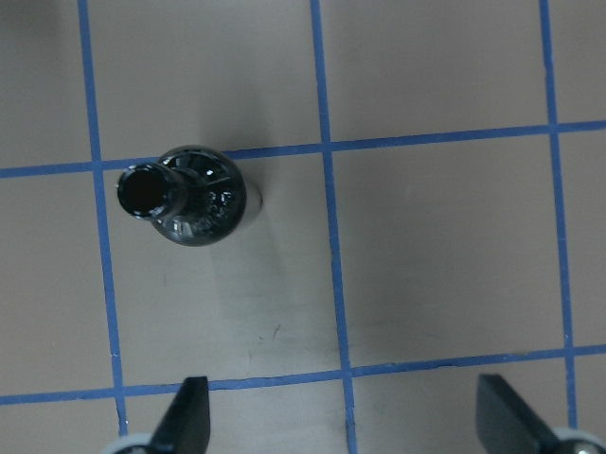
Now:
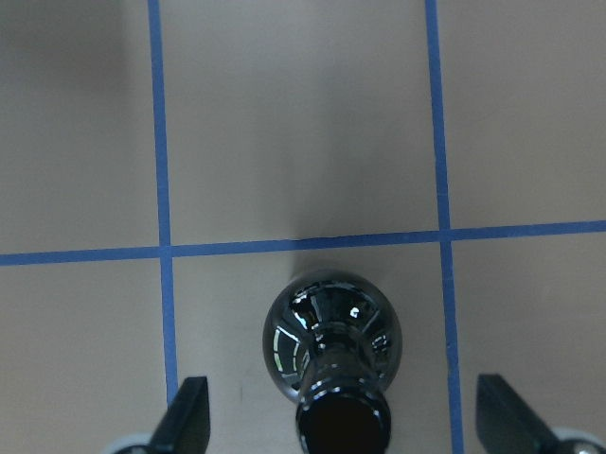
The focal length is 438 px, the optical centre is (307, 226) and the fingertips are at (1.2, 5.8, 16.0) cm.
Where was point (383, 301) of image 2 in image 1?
[236, 173]
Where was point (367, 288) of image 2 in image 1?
[227, 163]
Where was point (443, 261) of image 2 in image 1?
[325, 168]
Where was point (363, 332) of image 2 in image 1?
[209, 183]
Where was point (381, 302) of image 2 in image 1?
[234, 173]
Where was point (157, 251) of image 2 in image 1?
[90, 165]
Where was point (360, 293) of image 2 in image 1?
[219, 163]
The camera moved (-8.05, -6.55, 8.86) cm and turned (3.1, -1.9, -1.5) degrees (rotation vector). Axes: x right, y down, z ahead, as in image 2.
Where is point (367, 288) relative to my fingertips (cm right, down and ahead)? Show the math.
In image 1: (227, 163)
Lens distortion: small
Corrected for the turn = (227, 163) rotated by (-3.1, 1.9, 1.5) degrees = (244, 185)
Shift in x = 244 - 367 = -123 px
Pixels from centre = 244 - 307 = -63 px
Depth = (focal length * move right - pixels from centre * move ahead) / shift = (438 * (-8.05) - (-63) * 8.86) / (-123) = (-3525.9 - (-558.18)) / (-123) = -2967.72 / (-123) = 24.1 cm
Right of the camera = (x - centre x) * depth / focal length = (367 - 307) * 24.1 / 438 = 3.3 cm
Down from the camera = (y - centre y) * depth / focal length = (288 - 226) * 24.1 / 438 = 3.4 cm
From the fingertips = (right, down, depth) - fingertips = (3.3, 3.4, 24.1) - (1.2, 5.8, 16.0) = (2.1, -2.4, 8.1) cm
Between the fingers? no
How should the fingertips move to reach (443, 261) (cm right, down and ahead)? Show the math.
In image 1: (325, 168)
Lens distortion: small
Corrected for the turn = (325, 168) rotated by (-3.1, 1.9, 1.5) degrees = (341, 193)
Shift in x = 341 - 443 = -102 px
Pixels from centre = 341 - 307 = 34 px
Depth = (focal length * move right - pixels from centre * move ahead) / shift = (438 * (-8.05) - 34 * 8.86) / (-102) = (-3525.9 - 301.24) / (-102) = -3827.14 / (-102) = 37.5 cm
Right of the camera = (x - centre x) * depth / focal length = (443 - 307) * 37.5 / 438 = 11.6 cm
Down from the camera = (y - centre y) * depth / focal length = (261 - 226) * 37.5 / 438 = 3.0 cm
From the fingertips = (right, down, depth) - fingertips = (11.6, 3.0, 37.5) - (1.2, 5.8, 16.0) = (10.4, -2.8, 21.5) cm
Between the fingers? no
